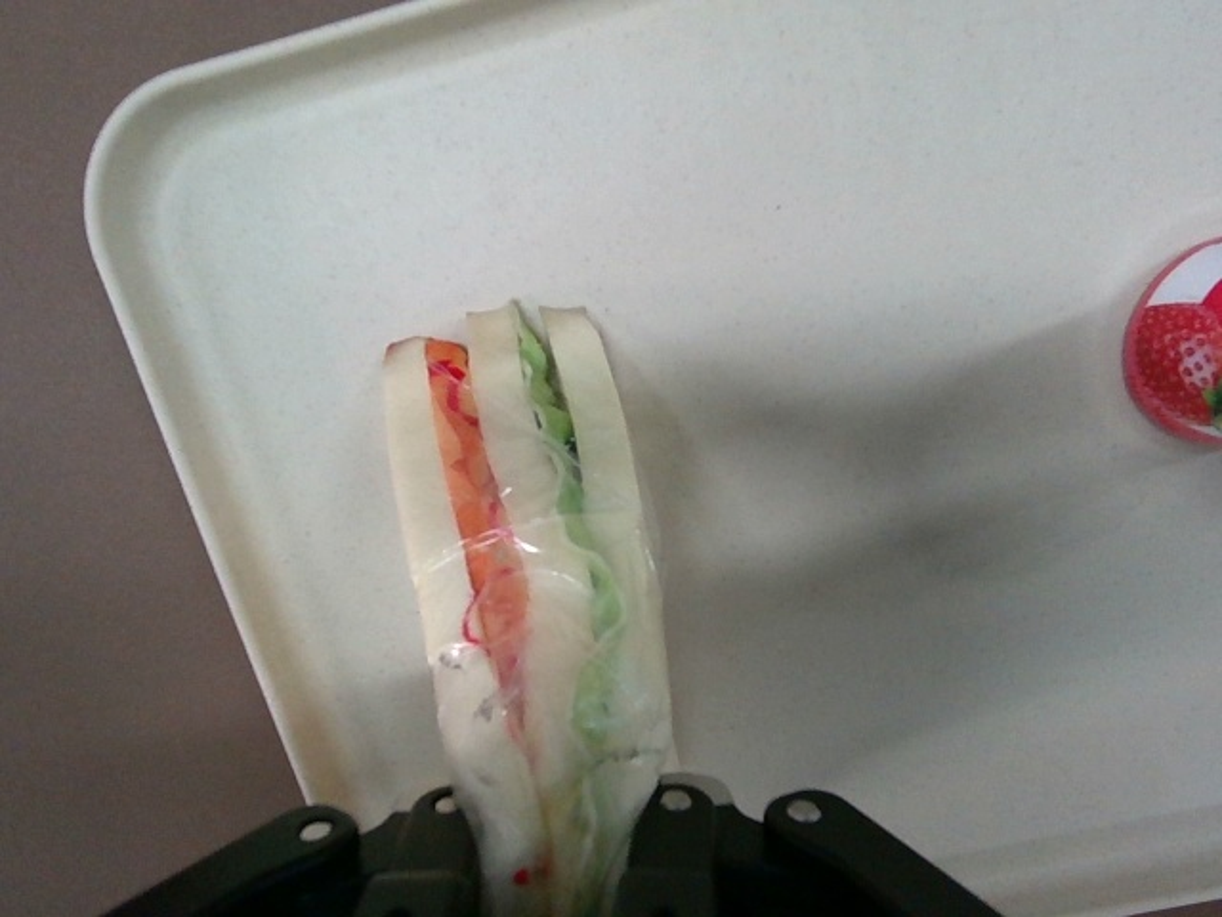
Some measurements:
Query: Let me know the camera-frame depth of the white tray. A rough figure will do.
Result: 178 mm
